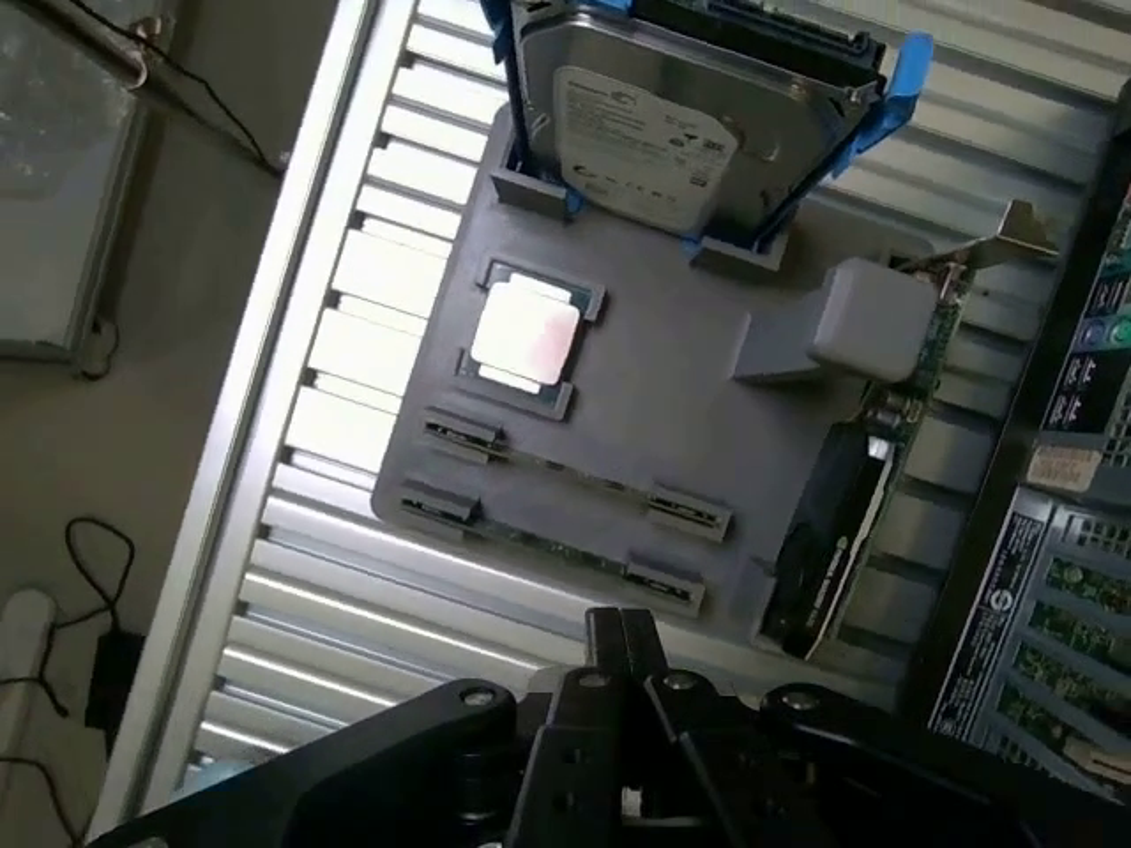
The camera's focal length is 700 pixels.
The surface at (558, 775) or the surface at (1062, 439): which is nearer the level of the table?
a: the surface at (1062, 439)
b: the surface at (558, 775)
a: the surface at (1062, 439)
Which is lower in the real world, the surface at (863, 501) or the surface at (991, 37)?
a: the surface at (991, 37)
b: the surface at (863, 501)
a: the surface at (991, 37)
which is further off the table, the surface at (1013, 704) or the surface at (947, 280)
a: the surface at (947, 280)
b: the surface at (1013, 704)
a: the surface at (947, 280)
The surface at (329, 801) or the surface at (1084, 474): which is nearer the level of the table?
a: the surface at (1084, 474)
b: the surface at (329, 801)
a: the surface at (1084, 474)
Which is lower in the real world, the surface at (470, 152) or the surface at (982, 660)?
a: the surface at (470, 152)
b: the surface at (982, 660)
a: the surface at (470, 152)
